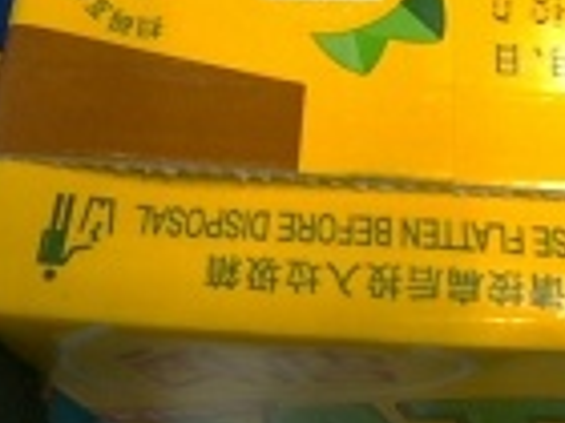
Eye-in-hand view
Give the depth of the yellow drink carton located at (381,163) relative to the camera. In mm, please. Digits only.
71
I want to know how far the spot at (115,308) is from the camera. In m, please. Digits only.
0.068
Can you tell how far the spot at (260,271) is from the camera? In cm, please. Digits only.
6.9
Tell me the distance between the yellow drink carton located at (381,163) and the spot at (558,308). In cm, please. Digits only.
1.8
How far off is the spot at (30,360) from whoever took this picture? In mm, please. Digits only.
81
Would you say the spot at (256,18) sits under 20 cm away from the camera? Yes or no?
Yes.
